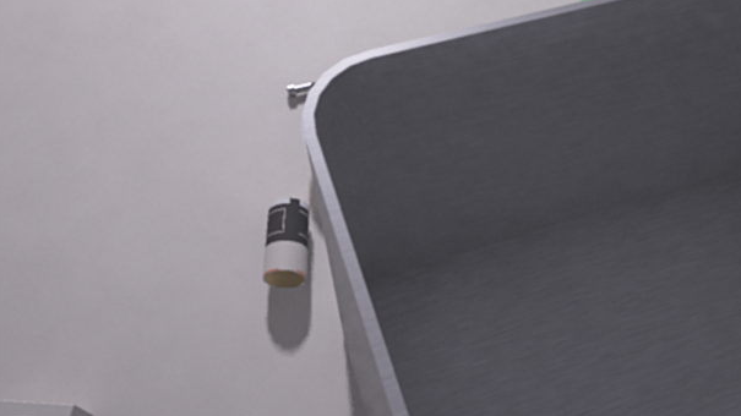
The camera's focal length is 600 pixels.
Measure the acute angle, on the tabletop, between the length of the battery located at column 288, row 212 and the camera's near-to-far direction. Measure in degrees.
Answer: 2
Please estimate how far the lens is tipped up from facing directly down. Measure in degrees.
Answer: 31
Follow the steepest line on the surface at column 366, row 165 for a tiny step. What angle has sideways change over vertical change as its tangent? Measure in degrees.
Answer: 0
